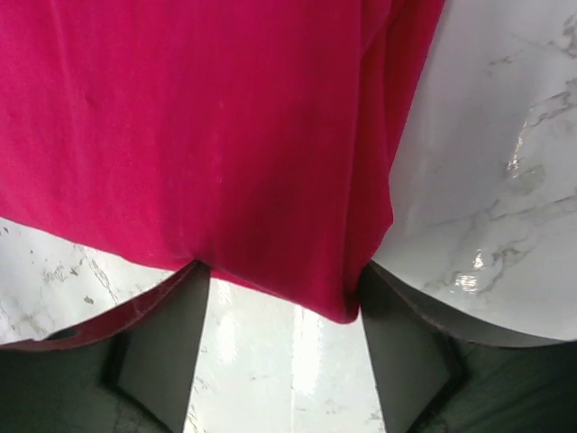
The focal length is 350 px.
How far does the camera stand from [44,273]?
0.909ft

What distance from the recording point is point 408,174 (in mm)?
131

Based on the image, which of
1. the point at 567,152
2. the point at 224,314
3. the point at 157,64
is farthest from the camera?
the point at 224,314

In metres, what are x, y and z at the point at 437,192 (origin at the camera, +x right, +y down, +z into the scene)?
(0.056, -0.009, 0.130)

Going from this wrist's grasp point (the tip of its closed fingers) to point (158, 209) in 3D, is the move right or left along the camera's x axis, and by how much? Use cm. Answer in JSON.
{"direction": "left", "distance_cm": 5.4}

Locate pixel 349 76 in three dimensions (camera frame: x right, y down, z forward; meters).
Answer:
(0.020, -0.044, 0.110)

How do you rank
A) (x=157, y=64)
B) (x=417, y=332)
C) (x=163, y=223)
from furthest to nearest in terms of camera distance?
(x=163, y=223) > (x=157, y=64) > (x=417, y=332)

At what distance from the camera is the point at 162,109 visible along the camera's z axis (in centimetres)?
13.7

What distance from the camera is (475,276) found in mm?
137

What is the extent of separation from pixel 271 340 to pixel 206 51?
0.499 ft

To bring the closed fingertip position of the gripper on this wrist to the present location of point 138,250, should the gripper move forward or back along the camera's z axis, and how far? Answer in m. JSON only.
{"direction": "forward", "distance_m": 0.020}

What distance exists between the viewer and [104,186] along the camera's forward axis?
0.162 meters

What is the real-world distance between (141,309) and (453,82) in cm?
11.6

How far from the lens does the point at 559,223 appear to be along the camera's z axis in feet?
0.386

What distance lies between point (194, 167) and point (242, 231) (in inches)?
1.24

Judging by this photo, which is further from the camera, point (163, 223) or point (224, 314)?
point (224, 314)

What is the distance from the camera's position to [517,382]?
50 millimetres

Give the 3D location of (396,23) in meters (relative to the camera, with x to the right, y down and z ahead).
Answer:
(0.034, -0.060, 0.108)

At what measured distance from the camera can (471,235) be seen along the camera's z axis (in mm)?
131

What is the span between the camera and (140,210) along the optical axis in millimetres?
158

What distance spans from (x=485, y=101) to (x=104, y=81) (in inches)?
5.64

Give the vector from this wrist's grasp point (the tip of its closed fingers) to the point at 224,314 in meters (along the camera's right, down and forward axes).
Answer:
(-0.035, 0.037, 0.059)

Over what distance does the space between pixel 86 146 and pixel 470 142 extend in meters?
0.159

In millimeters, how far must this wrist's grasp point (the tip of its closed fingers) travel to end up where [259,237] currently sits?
20

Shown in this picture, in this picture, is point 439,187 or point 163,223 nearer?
point 439,187

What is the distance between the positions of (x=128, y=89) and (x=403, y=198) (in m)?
0.117

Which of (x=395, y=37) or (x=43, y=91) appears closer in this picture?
(x=395, y=37)
